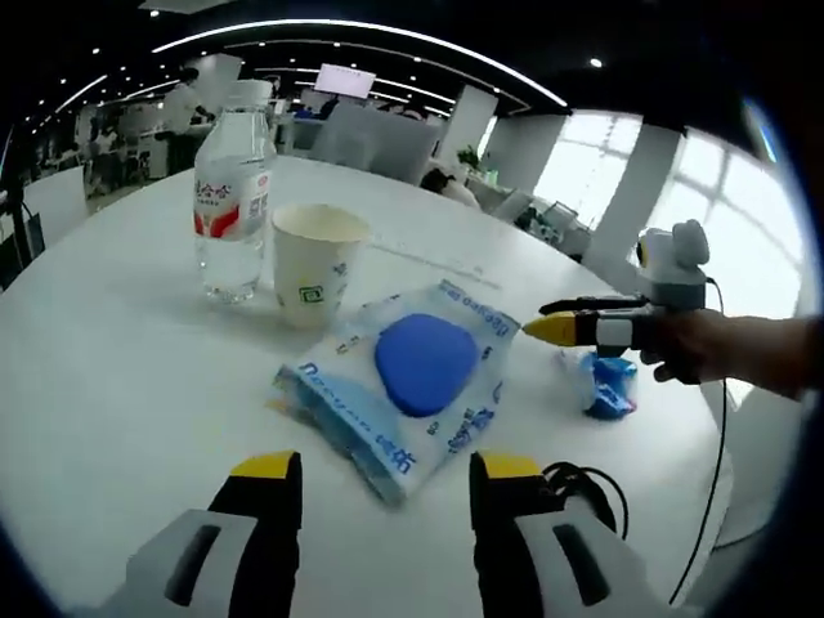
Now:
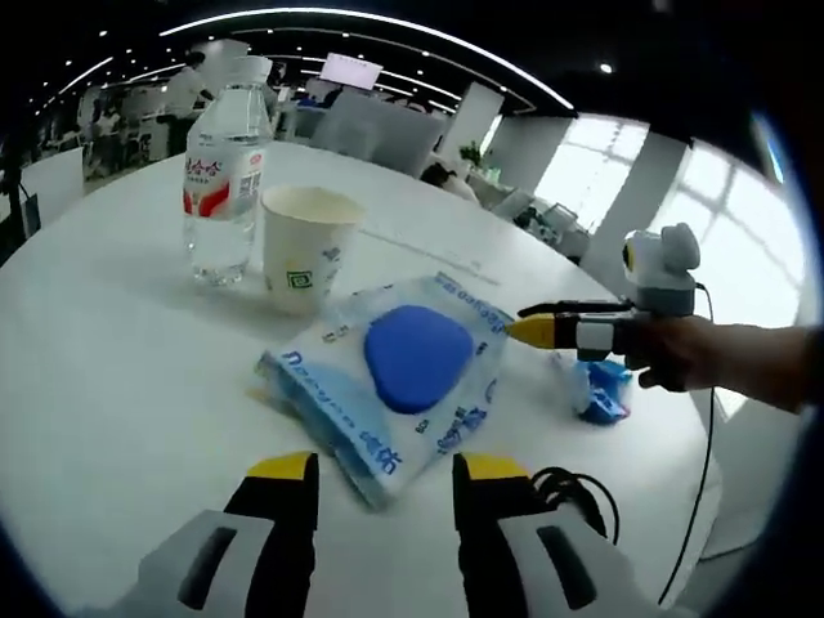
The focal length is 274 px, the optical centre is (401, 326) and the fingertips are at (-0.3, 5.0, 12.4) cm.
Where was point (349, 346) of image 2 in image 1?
[360, 356]
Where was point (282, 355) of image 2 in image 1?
[299, 367]
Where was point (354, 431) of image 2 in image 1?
[370, 436]
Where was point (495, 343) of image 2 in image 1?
[499, 346]
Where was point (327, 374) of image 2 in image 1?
[341, 383]
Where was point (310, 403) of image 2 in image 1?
[328, 411]
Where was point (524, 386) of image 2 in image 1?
[530, 386]
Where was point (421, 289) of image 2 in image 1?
[426, 297]
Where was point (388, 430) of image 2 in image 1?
[401, 433]
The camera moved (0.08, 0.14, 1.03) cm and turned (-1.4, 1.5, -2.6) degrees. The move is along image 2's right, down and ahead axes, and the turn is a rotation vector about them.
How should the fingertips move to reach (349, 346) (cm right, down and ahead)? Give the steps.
Match in image 1: (360, 356)
Lens distortion: small
With the camera's turn undone = (360, 356) rotated by (1.4, -1.5, 2.6) degrees = (352, 347)
Parallax in x = 352 - 349 = 3 px, too small to triangulate
Depth ≈ 18.5 cm
Right of the camera = (x - centre x) · depth / focal length = (349 - 401) · 18.5 / 274 = -3.5 cm
Down from the camera = (y - centre y) · depth / focal length = (346 - 326) · 18.5 / 274 = 1.4 cm
Offset = (right, down, depth) - fingertips = (-3.5, 1.4, 18.5) - (-0.3, 5.0, 12.4) = (-3.2, -3.6, 6.1) cm
Would the fingertips close on that exact spot? no
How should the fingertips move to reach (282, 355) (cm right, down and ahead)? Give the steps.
Match in image 1: (299, 367)
Lens distortion: small
With the camera's turn undone = (299, 367) rotated by (1.4, -1.5, 2.6) degrees = (289, 356)
Parallax in x = 289 - 282 = 7 px, too small to triangulate
Depth ≈ 15.7 cm
Right of the camera ≈ -7.3 cm
Down from the camera ≈ 1.8 cm
Offset = (right, down, depth) - fingertips = (-7.3, 1.8, 15.7) - (-0.3, 5.0, 12.4) = (-7.0, -3.2, 3.3) cm
Would the fingertips close on that exact spot? no
